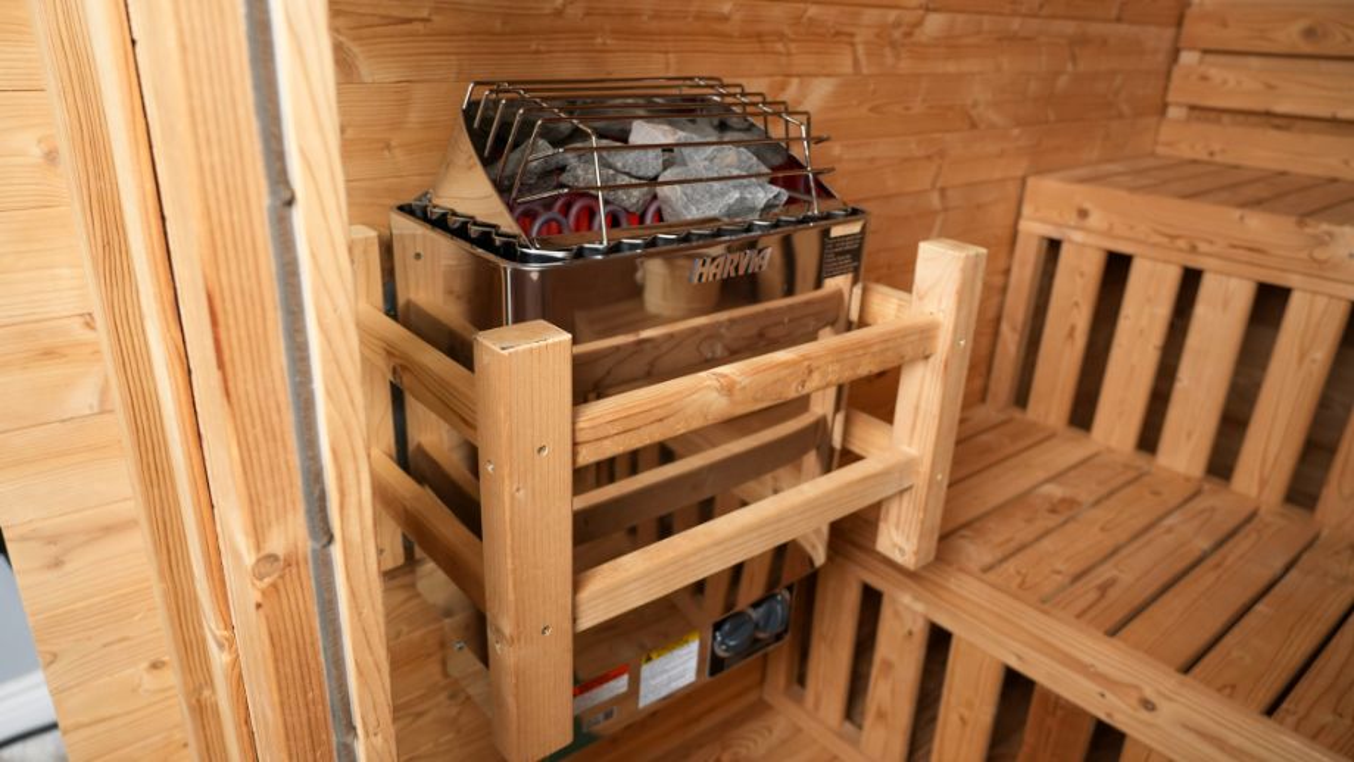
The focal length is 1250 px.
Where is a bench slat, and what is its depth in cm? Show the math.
Pixel: (1092, 536)
Endpoints: (1005, 587), (1195, 480)
Apparent span = √((1195 − 1005)² + (587 − 480)²) = 218 px
Physical span ≈ 30.3 cm
Distance = focal length × physical span / apparent span = 1250 × 30.3 / 218 = 173.7 cm
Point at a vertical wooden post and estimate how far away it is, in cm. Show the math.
Pixel: (376, 384)
Endpoints: (361, 225), (390, 567)
Apparent span = √((390 − 361)² + (567 − 225)²) = 343 px
Physical span ≈ 35.2 cm
Distance = focal length × physical span / apparent span = 1250 × 35.2 / 343 = 128.3 cm
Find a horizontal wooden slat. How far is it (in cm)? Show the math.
Pixel: (742, 387)
Endpoints: (574, 437), (936, 328)
Apparent span = √((936 − 574)² + (437 − 328)²) = 378 px
Physical span ≈ 34.2 cm
Distance = focal length × physical span / apparent span = 1250 × 34.2 / 378 = 113.1 cm
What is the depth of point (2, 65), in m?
1.00
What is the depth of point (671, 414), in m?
1.09
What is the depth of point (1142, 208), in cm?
196.9
